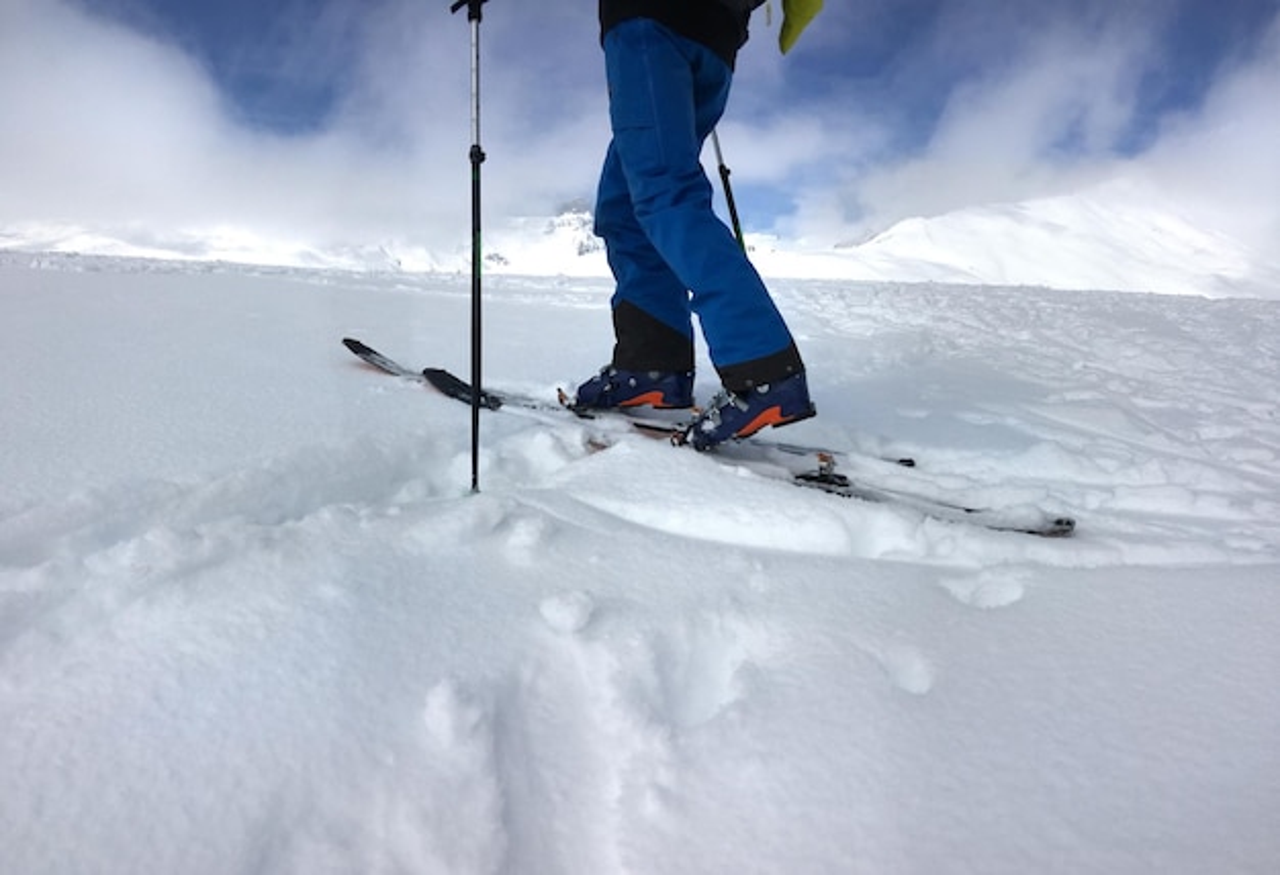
estimated width of the ski pole located at x=728, y=191 = 0.02 m.
the ski pole located at x=728, y=191 distance from viewpoint = 1.78 m.
